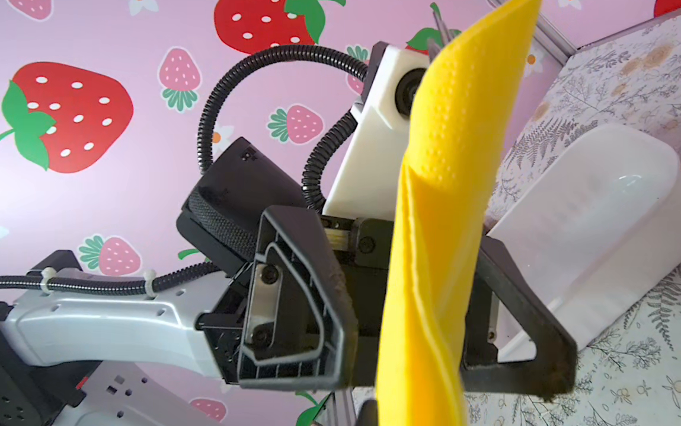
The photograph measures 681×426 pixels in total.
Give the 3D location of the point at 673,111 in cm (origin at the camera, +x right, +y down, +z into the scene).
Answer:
(36.4, -10.3, 38.9)

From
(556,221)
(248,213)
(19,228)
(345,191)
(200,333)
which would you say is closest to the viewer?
(345,191)

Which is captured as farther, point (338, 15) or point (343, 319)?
point (338, 15)

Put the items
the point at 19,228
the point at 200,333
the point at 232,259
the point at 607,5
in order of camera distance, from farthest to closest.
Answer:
the point at 19,228 > the point at 607,5 > the point at 200,333 > the point at 232,259

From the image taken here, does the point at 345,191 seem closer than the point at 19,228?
Yes

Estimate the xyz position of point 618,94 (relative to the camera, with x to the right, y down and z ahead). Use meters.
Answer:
(0.382, -0.153, 0.498)

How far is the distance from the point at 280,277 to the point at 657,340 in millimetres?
301

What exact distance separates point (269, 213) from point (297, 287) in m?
0.028

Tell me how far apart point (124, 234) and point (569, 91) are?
31.16 inches

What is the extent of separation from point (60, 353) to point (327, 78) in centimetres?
53.6

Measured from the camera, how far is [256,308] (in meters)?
0.159

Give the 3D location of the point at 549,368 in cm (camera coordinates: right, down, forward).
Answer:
(6.5, 4.5, 11.9)

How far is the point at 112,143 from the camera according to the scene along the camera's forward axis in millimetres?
718

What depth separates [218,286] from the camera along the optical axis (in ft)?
1.053

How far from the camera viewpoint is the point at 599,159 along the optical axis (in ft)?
1.297

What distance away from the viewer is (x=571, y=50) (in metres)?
0.715

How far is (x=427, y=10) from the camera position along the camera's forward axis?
2.392 ft

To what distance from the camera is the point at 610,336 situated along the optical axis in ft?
1.048

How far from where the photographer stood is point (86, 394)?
15.73 inches

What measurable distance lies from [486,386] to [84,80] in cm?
77.2

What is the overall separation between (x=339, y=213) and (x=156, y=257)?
0.641m

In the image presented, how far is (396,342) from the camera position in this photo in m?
0.078

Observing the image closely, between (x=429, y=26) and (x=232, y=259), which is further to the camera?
(x=429, y=26)
